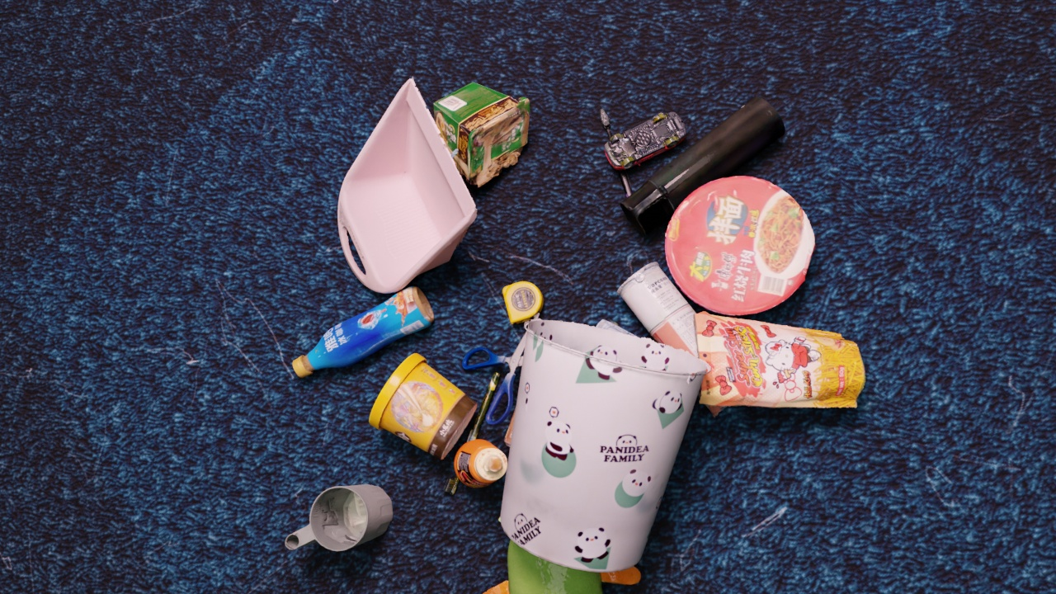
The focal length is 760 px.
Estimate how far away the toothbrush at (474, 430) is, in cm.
108.8
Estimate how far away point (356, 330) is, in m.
1.09
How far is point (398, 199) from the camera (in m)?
1.01
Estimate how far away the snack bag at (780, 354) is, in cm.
97.5
